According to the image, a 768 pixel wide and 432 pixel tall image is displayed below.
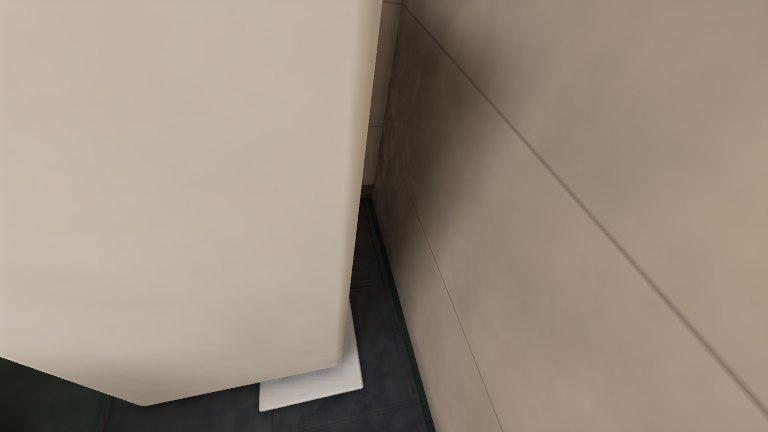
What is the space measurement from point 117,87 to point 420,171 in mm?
495

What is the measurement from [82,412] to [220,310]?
20.84 inches

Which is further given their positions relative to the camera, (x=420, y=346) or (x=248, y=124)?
(x=420, y=346)

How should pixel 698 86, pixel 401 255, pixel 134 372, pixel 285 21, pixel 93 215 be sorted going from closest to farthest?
pixel 285 21 → pixel 698 86 → pixel 93 215 → pixel 134 372 → pixel 401 255

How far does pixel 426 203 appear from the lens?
0.579m

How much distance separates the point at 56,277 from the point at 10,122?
158mm

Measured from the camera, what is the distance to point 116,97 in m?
0.153

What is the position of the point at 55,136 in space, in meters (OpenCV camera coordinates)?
(-0.182, -0.044, 0.160)

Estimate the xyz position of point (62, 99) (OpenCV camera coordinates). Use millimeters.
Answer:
(-164, -60, 148)

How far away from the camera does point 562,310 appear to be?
28.0 cm

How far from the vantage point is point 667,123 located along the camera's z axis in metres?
0.188

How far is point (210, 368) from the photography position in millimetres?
483

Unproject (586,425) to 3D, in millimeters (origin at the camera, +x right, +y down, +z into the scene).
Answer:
(185, 191, 264)

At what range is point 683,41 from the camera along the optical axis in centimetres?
17.7

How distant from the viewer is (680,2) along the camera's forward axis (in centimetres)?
17.7

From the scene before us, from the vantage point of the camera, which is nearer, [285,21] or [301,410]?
[285,21]

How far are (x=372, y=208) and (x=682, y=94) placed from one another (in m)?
0.887

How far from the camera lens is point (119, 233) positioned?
222 millimetres

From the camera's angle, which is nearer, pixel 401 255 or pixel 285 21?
pixel 285 21

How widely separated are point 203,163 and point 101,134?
0.051 meters

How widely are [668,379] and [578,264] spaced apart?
9.4cm

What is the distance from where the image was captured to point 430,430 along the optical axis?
628 mm

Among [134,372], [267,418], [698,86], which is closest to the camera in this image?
[698,86]
